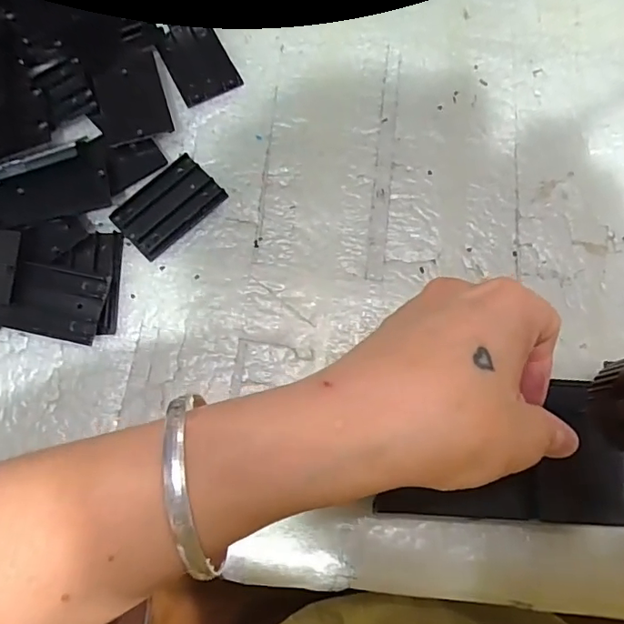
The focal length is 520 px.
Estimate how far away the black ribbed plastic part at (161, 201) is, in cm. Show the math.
Edges: (127, 240), (207, 174)
True span: about 5.6 cm
Span in pixels = sqrt((207 - 127)^2 + (240 - 174)^2) = 104 px
Distance = focal length * true span / span in pixels = 520 * 5.6 / 104 = 28.0 cm
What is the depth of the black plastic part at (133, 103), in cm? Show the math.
Edges: (123, 58), (145, 137)
True span: about 4.6 cm
Span in pixels = sqrt((145 - 123)^2 + (137 - 58)^2) = 82 px
Distance = focal length * true span / span in pixels = 520 * 4.6 / 82 = 29.2 cm
